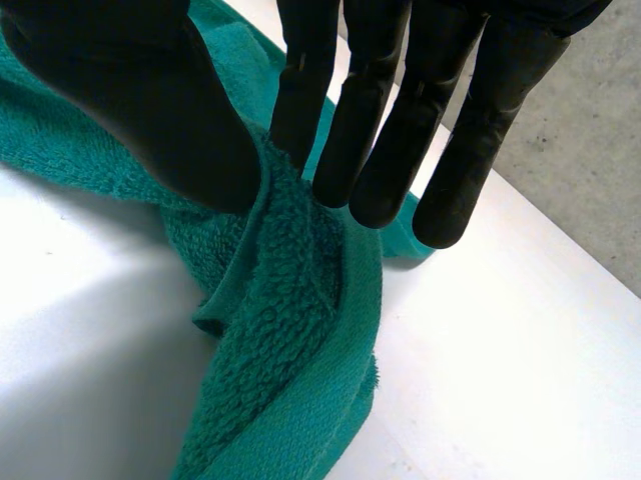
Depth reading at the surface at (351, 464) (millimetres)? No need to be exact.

That's 169 mm.

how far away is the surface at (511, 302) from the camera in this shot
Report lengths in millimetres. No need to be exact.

It's about 332 mm away.

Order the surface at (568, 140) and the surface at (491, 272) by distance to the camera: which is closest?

The surface at (491, 272) is closer to the camera.

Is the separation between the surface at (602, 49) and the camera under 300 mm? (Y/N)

N

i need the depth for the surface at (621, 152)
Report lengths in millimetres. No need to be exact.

That's 527 mm.

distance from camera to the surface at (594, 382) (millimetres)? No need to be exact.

Around 307 mm.

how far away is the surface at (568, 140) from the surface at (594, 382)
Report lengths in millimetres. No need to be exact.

I'd say 384 mm.

